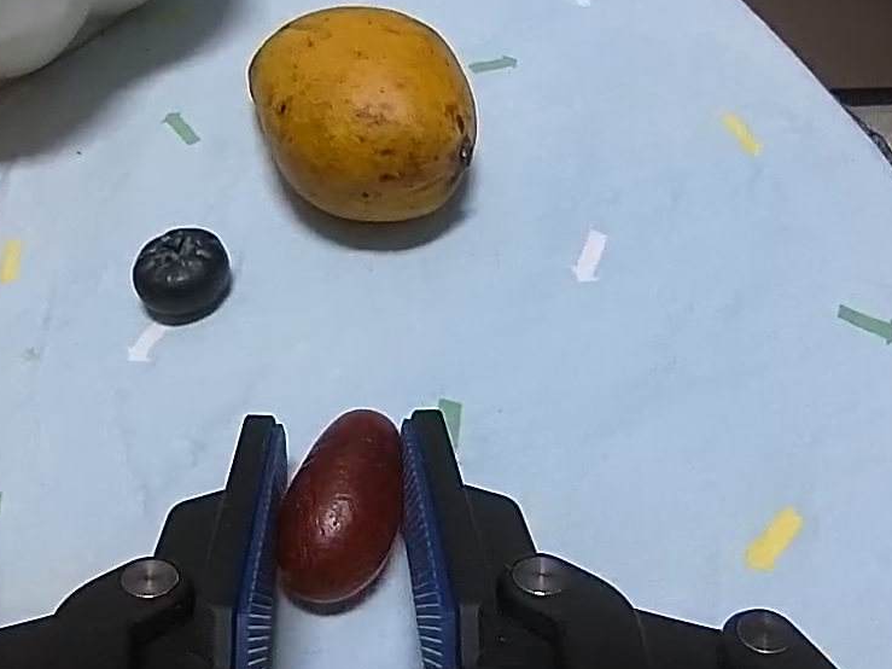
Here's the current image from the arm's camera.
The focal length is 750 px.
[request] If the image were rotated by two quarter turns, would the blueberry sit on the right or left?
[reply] right
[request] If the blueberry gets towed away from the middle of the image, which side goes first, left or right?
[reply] left
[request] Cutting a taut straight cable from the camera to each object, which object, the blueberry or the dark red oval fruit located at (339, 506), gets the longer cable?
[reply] the blueberry
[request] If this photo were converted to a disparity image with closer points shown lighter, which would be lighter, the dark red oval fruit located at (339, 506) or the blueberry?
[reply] the dark red oval fruit
